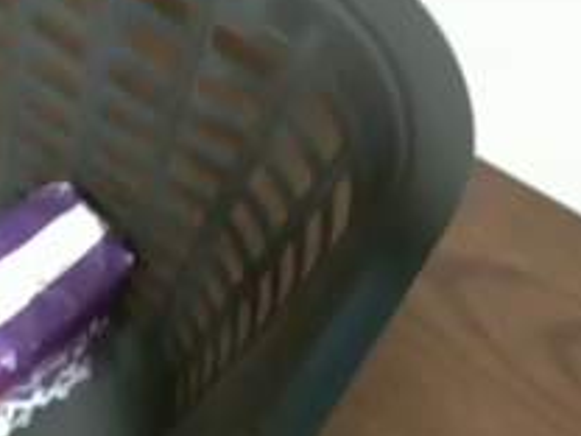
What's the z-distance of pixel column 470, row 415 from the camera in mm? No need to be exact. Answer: It's about 538 millimetres away.
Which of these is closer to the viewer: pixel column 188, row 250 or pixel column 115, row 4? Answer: That's pixel column 115, row 4.
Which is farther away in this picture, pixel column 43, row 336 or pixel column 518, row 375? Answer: Looks like pixel column 518, row 375.
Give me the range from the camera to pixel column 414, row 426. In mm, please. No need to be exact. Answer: Around 524 millimetres.
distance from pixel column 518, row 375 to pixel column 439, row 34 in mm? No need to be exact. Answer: approx 330 millimetres
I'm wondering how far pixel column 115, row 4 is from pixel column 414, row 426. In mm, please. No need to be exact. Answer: It's about 309 millimetres.
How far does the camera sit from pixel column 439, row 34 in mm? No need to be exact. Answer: The camera is 283 millimetres from pixel column 439, row 34.
